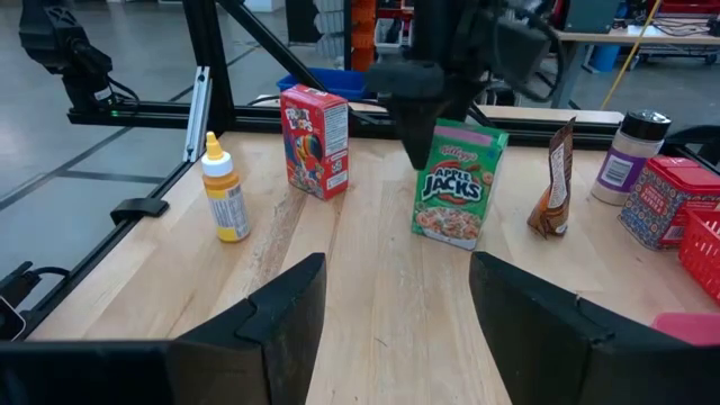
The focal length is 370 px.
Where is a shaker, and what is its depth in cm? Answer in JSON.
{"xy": [630, 159], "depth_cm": 42.3}
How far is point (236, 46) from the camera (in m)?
3.926
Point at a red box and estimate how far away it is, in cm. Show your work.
Pixel: (664, 203)
Edge pixels: (641, 242), (697, 162)
Size in the image = √((697 − 641)² + (242 − 162)²) = 98 px
Physical size ≈ 9.7 cm
Distance = focal length × physical size ÷ size in the image = 370 × 9.7 ÷ 98 = 36.6 cm
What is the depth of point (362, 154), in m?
0.564
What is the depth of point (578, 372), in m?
0.060
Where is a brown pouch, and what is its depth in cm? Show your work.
Pixel: (551, 196)
Edge pixels: (543, 236), (572, 137)
Size in the image = √((572 − 543)² + (236 − 137)²) = 103 px
Physical size ≈ 11.2 cm
Distance = focal length × physical size ÷ size in the image = 370 × 11.2 ÷ 103 = 40.2 cm
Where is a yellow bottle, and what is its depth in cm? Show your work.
Pixel: (226, 191)
Edge pixels: (206, 191), (240, 182)
Size in the image = √((240 − 206)² + (191 − 182)²) = 35 px
Physical size ≈ 3.3 cm
Distance = focal length × physical size ÷ size in the image = 370 × 3.3 ÷ 35 = 34.9 cm
